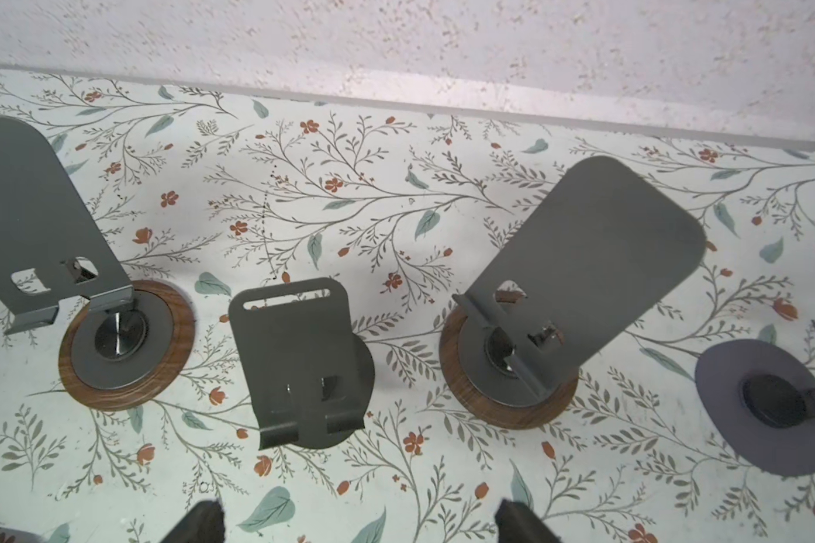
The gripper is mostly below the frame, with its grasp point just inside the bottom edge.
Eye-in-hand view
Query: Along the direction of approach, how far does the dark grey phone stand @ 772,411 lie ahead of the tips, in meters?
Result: 0.129m
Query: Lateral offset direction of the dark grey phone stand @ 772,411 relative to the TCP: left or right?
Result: Right
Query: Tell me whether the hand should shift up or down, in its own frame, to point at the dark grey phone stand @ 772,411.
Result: Down
